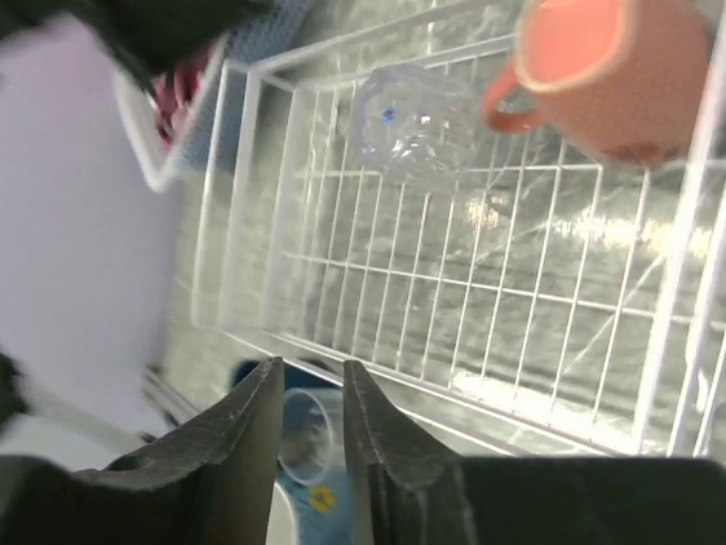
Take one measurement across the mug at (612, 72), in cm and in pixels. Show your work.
Physical size ≈ 9.2 cm
Endpoints: (512, 50), (701, 93)
Apparent size = sqrt((701 - 512)^2 + (93 - 50)^2) = 194 px
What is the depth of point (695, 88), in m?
0.24
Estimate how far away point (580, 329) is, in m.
0.36
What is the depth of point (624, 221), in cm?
33.8
